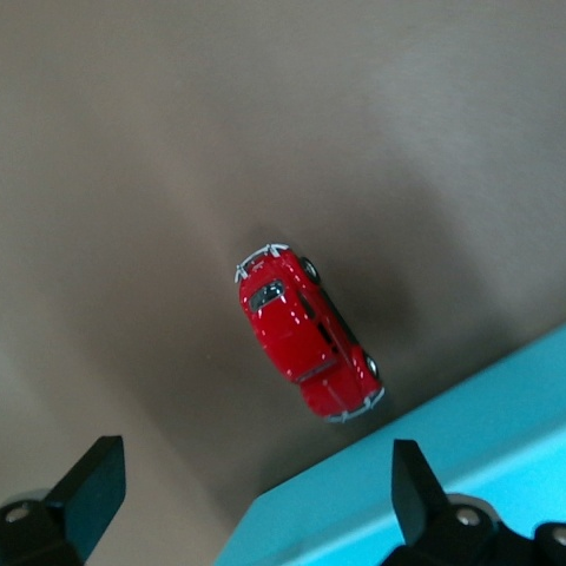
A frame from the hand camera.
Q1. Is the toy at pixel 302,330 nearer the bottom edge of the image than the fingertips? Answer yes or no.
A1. no

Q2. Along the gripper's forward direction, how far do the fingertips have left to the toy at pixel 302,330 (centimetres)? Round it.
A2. 9

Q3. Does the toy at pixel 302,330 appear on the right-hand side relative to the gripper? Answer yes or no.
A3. yes

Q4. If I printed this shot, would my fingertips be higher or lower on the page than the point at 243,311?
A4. lower

